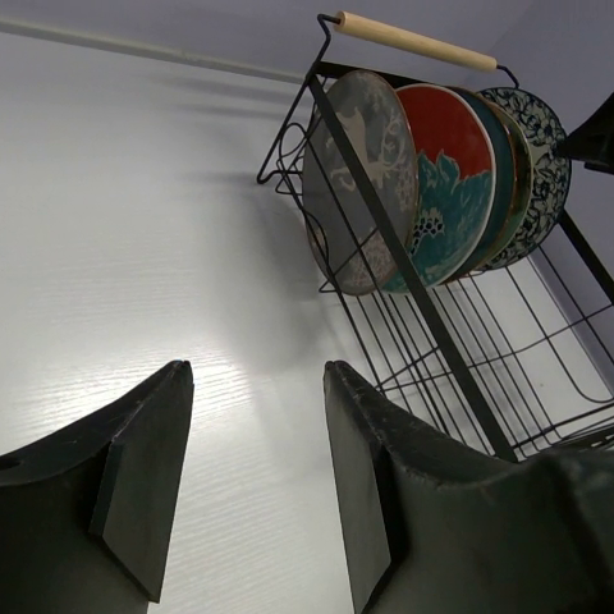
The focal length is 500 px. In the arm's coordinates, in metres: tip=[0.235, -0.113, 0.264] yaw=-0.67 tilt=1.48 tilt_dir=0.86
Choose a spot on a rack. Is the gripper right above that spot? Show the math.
Rack: at (444, 351)
Where the gripper would land: (105, 519)
Gap right in the image ~ 0.202 m
Gap up in the image ~ 0.111 m
Image right, in the arm's axes = (cos(yaw), sin(yaw)) = (cos(-0.67), sin(-0.67)) = (0.784, -0.621)
Image up, in the arm's axes = (-sin(yaw), cos(yaw)) = (0.621, 0.784)
Move = gap right * image right + gap up * image up = 0.202 * (0.784, -0.621) + 0.111 * (0.621, 0.784) = (0.227, -0.038) m
Target = tip + move = (0.235, -0.113) + (0.227, -0.038) = (0.462, -0.151) m
Distance to move = sqrt(0.227**2 + (-0.038)**2) = 0.230 m
Lined up (within 0.02 m)? 0.230 >= 0.02, so no
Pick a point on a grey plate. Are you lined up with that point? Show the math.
Grey plate: at (367, 105)
Where the gripper would land: (105, 519)
Gap right in the image ~ 0.139 m
Gap up in the image ~ 0.329 m
Image right, in the arm's axes = (cos(yaw), sin(yaw)) = (cos(-0.67), sin(-0.67)) = (0.784, -0.621)
Image up, in the arm's axes = (-sin(yaw), cos(yaw)) = (0.621, 0.784)
Move = gap right * image right + gap up * image up = 0.139 * (0.784, -0.621) + 0.329 * (0.621, 0.784) = (0.313, 0.172) m
Target = tip + move = (0.235, -0.113) + (0.313, 0.172) = (0.548, 0.059) m
Distance to move = sqrt(0.313**2 + 0.172**2) = 0.357 m
Lined up (within 0.02 m)? 0.357 >= 0.02, so no
